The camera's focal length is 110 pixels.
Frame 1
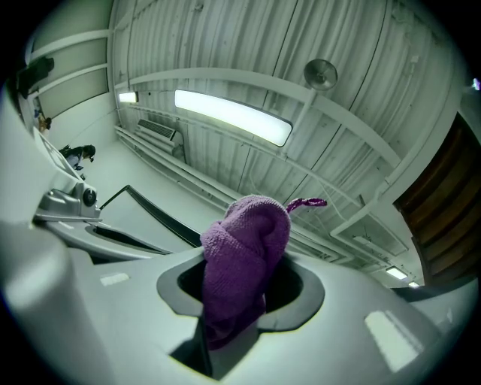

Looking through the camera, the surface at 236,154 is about 1.414 metres away.
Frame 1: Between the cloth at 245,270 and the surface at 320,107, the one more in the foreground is the cloth at 245,270.
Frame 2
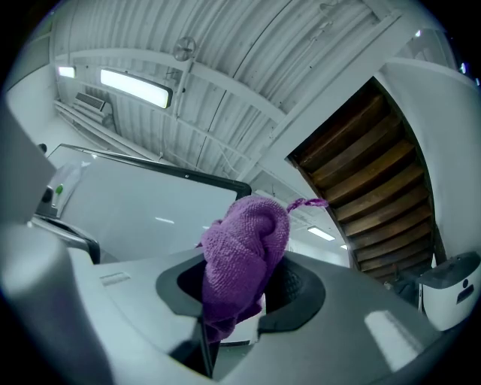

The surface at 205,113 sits 1.112 metres from the camera.
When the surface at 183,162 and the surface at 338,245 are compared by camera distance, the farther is the surface at 338,245.
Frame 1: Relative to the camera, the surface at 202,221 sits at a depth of 1.565 metres.
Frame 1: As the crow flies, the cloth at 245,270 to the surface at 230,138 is 1.434 metres.
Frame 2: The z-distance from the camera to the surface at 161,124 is 1.246 metres.
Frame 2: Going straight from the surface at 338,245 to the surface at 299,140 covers 4.758 metres.
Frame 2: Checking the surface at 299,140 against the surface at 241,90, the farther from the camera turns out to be the surface at 299,140.
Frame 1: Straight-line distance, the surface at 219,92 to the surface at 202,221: 1.657 metres.
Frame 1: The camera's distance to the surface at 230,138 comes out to 1.311 metres.
